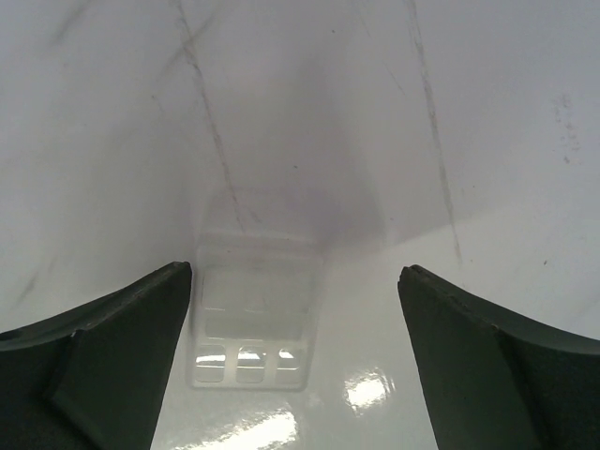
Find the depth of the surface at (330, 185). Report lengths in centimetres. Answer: It's about 15.3 cm away.
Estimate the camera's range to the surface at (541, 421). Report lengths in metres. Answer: The depth is 0.066 m.
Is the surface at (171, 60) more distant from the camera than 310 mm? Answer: no
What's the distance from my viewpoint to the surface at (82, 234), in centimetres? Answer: That's 14.1 cm.
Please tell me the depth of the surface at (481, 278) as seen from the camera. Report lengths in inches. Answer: Its depth is about 6.8 in.
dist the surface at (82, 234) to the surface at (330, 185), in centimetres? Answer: approx 10.0 cm
